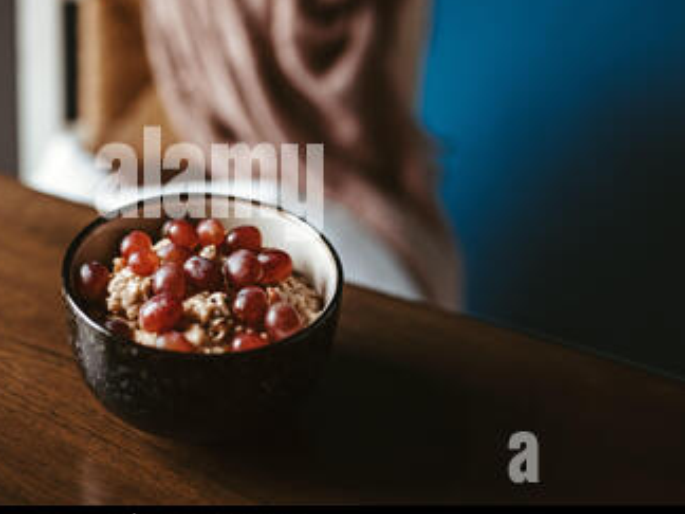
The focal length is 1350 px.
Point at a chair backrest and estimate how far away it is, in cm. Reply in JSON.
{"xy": [43, 37], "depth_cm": 158.7}
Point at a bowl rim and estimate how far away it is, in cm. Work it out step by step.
Pixel: (210, 356)
Endpoints: (62, 269), (343, 284)
Size in pixels = √((343 − 62)² + (284 − 269)²) = 281 px
Actual size ≈ 16.0 cm
Depth = focal length × actual size / size in pixels = 1350 × 16.0 / 281 = 76.9 cm
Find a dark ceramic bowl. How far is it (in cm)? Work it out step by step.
Pixel: (204, 375)
Endpoints: (77, 358), (337, 311)
Size in pixels = √((337 − 77)² + (358 − 311)²) = 264 px
Actual size ≈ 14.9 cm
Depth = focal length × actual size / size in pixels = 1350 × 14.9 / 264 = 76.2 cm
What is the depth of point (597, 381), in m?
0.849
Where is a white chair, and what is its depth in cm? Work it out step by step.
Pixel: (62, 140)
Endpoints: (15, 13), (417, 297)
Size in pixels = √((417 − 15)² + (297 − 13)²) = 492 px
Actual size ≈ 55.9 cm
Depth = focal length × actual size / size in pixels = 1350 × 55.9 / 492 = 153.4 cm
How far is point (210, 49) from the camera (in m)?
1.435
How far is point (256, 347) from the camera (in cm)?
74.7
